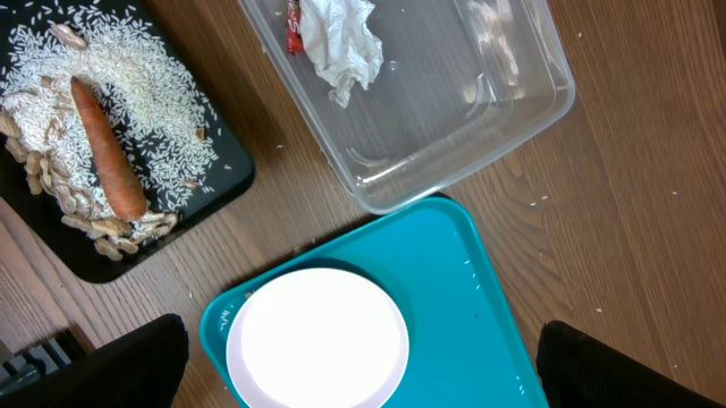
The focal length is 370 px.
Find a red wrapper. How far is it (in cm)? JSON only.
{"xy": [296, 49], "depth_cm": 32.1}
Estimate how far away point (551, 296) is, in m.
0.427
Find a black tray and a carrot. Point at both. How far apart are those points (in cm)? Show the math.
Black tray: at (92, 266), depth ≈ 33.6 cm
Carrot: at (119, 180), depth ≈ 31.1 cm
Offset across the image ≈ 8.8 cm
Depth offset = 33.6 − 31.1 = 2.5 cm
Total distance = √(offset across the image² + depth offset²) = √(8.8² + 2.5²) = 9.1 cm
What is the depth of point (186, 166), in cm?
33.7
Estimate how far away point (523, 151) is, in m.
0.389
